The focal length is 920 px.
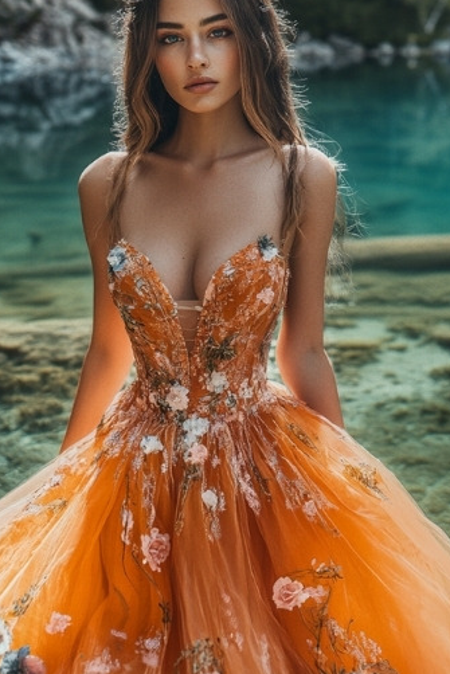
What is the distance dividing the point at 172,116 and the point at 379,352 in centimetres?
268

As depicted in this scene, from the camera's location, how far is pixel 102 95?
1785cm

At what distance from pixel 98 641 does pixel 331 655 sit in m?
0.44

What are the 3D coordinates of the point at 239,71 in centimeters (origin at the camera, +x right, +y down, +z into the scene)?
(3, -61, 212)

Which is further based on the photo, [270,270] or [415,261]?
[415,261]

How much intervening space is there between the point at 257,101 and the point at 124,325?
650mm

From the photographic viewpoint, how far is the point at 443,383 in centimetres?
431

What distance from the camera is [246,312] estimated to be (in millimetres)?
2060

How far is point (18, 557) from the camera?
2052 millimetres

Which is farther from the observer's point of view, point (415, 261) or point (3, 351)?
point (415, 261)

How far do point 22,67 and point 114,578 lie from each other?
22.4 metres

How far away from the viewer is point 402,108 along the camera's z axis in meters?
17.3

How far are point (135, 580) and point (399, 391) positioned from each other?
254 centimetres

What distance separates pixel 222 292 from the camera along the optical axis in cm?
203

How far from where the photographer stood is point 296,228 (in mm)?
2177

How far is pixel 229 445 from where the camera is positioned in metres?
2.02

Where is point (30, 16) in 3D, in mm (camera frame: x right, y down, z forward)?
(-5155, -8477, 24475)

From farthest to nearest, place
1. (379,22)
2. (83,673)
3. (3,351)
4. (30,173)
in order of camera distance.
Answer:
(379,22) > (30,173) > (3,351) > (83,673)

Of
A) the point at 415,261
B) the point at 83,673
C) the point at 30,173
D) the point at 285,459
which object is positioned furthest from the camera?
the point at 30,173

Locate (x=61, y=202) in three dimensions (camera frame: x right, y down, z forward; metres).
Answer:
(-1.63, -1.34, 9.19)

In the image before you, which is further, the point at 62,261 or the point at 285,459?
the point at 62,261

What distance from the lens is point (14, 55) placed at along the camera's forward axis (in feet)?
74.1

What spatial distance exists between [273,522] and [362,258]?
5.05 meters
